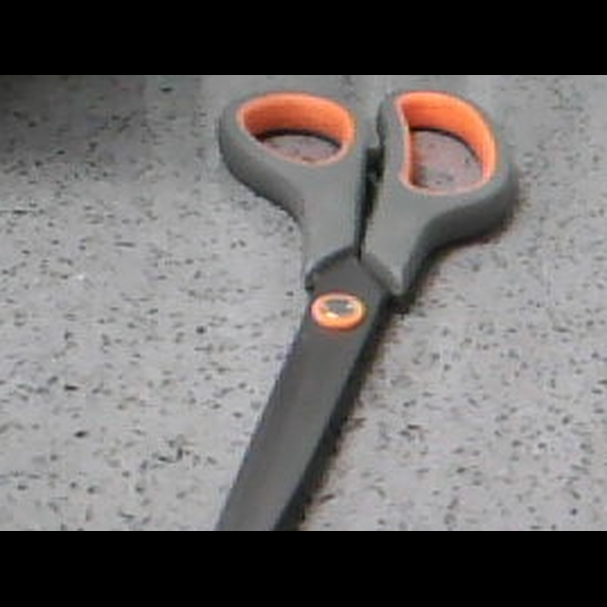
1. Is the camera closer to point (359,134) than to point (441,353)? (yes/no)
No
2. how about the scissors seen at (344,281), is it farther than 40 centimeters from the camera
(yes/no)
No
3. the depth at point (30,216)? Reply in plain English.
I'd say 26.2 centimeters.
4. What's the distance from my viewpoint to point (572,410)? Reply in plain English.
Point (572,410) sits about 20.6 centimeters away.
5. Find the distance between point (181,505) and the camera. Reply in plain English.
Looks like 18.3 centimeters.
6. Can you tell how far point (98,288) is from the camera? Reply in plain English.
I'd estimate 23.7 centimeters.
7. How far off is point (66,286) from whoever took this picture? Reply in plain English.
Somewhere near 23.8 centimeters.
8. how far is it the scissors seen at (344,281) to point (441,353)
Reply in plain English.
2.5 centimeters or so.
